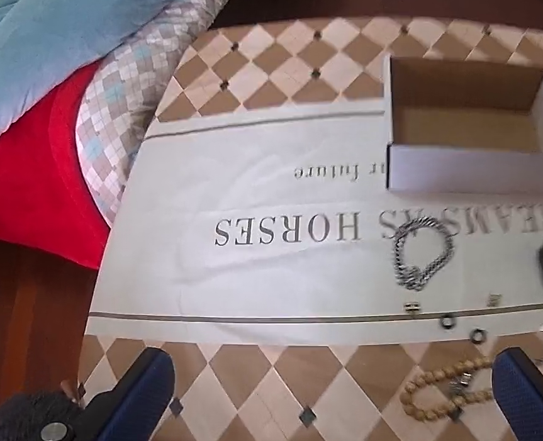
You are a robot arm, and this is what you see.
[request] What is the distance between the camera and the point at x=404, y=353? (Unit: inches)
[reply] about 11.4 inches
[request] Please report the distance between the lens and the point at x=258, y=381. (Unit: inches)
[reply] about 12.2 inches
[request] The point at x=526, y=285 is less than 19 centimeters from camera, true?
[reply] no
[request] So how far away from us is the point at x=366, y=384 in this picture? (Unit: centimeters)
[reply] about 28.6 centimeters
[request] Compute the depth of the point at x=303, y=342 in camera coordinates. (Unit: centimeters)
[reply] about 31.5 centimeters
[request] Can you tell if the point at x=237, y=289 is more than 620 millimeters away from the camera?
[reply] no
